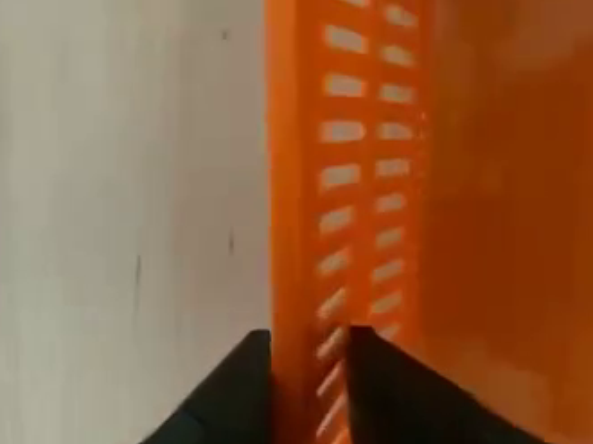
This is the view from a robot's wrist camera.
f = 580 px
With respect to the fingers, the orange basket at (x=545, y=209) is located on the right.
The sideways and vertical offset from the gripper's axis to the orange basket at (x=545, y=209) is 0.048 m to the right and 0.025 m up.
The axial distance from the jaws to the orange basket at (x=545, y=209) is 0.019 m.
